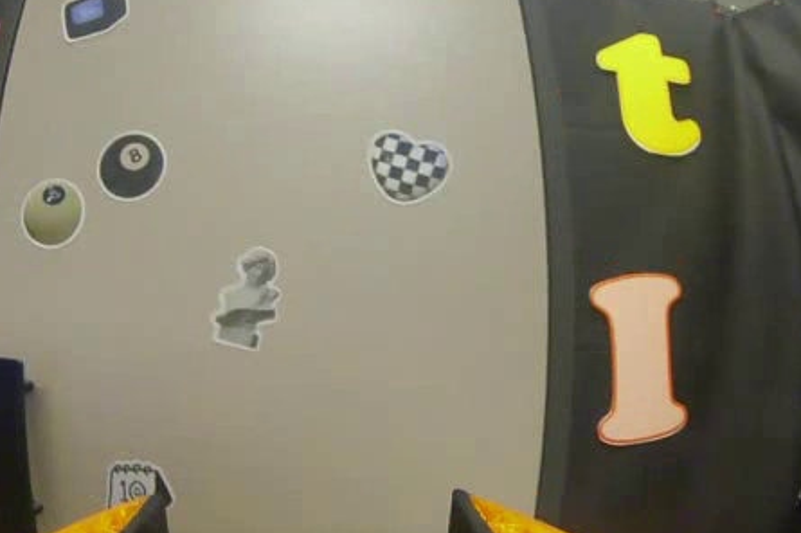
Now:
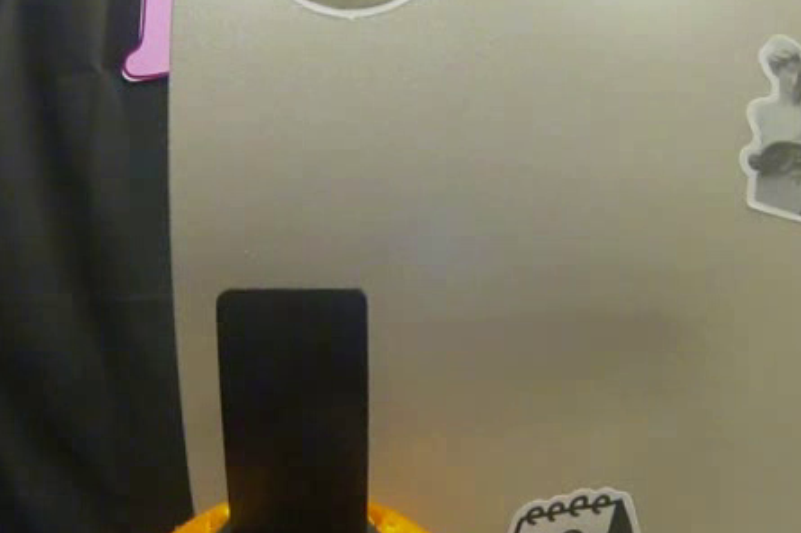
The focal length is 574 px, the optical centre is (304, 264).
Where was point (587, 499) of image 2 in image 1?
[130, 460]
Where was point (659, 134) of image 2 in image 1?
[159, 302]
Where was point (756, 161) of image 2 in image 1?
[221, 319]
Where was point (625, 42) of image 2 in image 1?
[150, 259]
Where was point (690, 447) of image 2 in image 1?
[179, 442]
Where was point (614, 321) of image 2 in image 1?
[132, 381]
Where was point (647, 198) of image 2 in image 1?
[148, 331]
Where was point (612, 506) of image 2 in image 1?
[144, 465]
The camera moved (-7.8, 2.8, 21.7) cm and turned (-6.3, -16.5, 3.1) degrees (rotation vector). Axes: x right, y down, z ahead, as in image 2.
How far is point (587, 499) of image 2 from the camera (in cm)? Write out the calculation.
Match in image 1: (130, 460)
Lens distortion: too large to triangulate
Depth by eye ≈ 13.0 cm
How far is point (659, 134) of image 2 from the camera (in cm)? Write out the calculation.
Match in image 1: (159, 302)
Lens distortion: too large to triangulate
Depth by eye ≈ 12.3 cm
